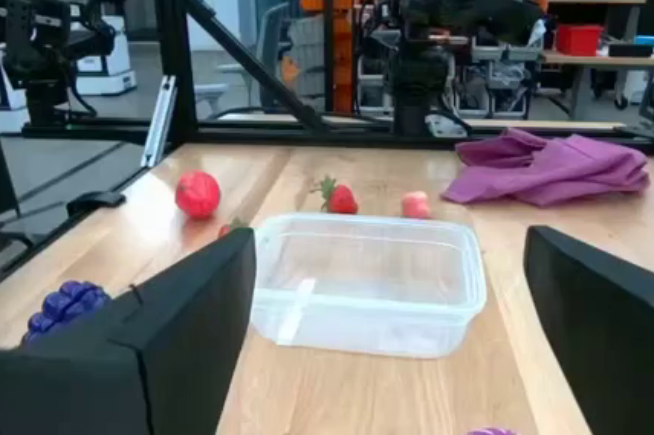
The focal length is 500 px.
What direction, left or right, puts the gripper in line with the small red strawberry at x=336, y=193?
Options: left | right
left
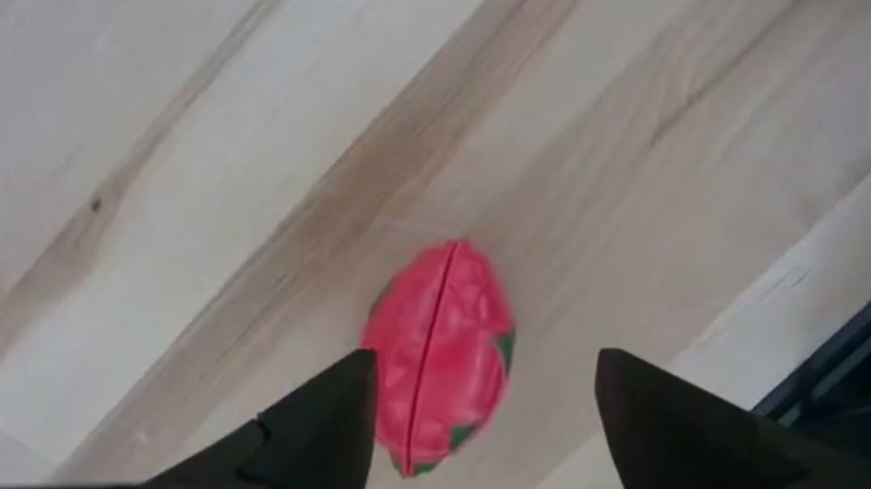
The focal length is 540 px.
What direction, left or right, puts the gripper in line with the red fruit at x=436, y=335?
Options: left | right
left
